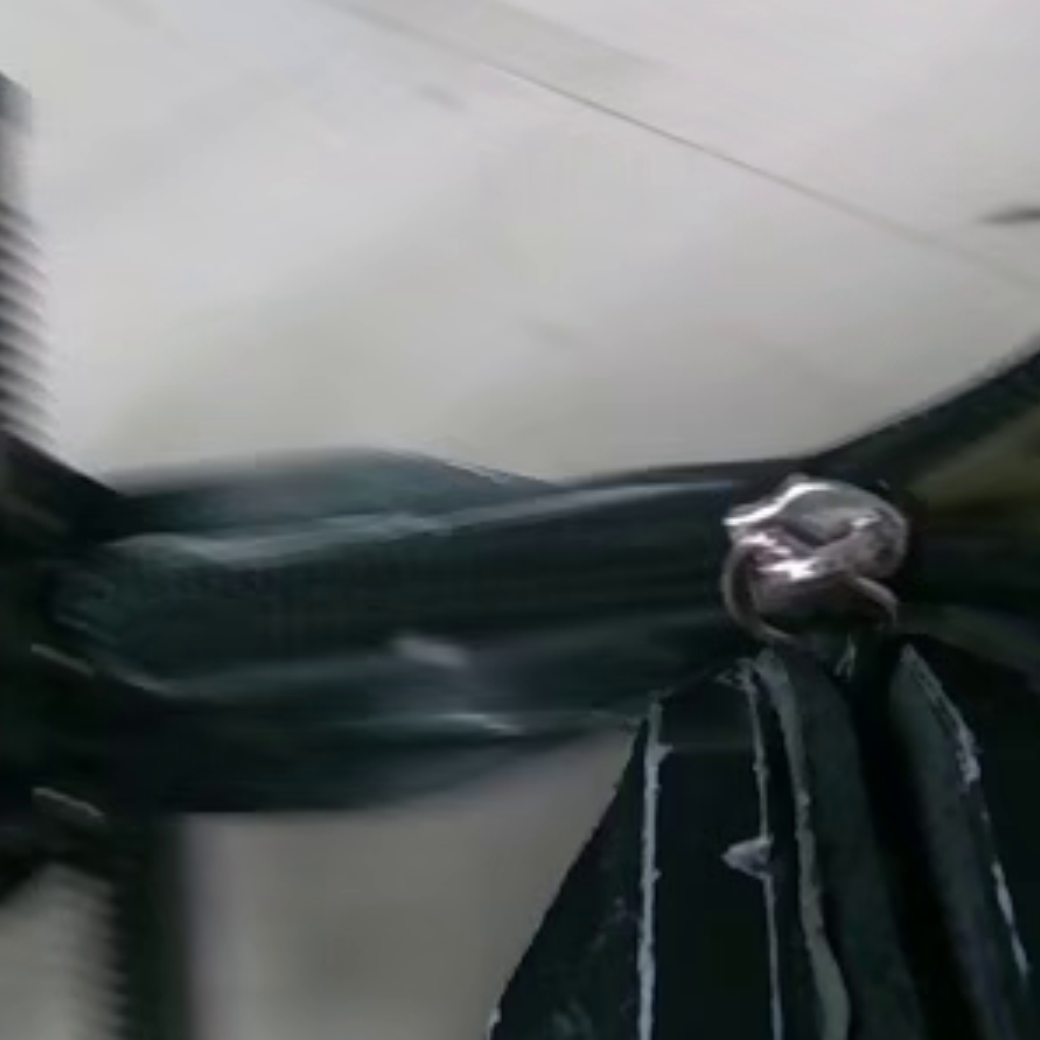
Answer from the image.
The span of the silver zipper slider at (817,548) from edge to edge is 1.2 centimetres.
